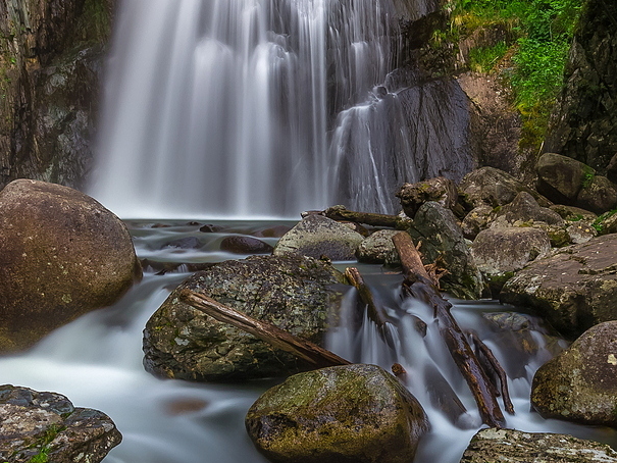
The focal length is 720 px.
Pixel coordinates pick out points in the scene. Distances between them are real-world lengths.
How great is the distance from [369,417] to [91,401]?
2.21 m

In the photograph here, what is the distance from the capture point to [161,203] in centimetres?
1495

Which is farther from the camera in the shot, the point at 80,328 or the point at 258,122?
the point at 258,122

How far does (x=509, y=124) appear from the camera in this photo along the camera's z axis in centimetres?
1352

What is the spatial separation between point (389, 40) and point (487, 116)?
2.97 metres

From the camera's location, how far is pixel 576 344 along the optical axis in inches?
197

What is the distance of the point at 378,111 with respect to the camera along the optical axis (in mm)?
14389

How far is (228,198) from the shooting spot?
14.5 meters

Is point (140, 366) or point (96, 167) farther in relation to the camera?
point (96, 167)

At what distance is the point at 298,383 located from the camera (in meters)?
4.67

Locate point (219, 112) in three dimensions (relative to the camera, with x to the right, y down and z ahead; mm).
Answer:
(-1630, -2348, 15251)

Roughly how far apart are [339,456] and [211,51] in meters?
12.7

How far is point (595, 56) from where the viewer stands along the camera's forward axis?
10080 millimetres

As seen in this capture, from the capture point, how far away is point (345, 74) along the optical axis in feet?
49.6

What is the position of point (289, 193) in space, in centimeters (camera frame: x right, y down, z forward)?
(-24, -69, 1427)

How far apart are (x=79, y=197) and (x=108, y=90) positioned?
408 inches

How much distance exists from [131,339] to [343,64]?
10.2 metres

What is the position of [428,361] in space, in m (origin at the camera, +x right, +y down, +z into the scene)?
(1.01, 1.06, 5.67)

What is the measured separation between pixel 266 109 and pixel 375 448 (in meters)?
11.3

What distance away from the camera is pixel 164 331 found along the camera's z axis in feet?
18.7
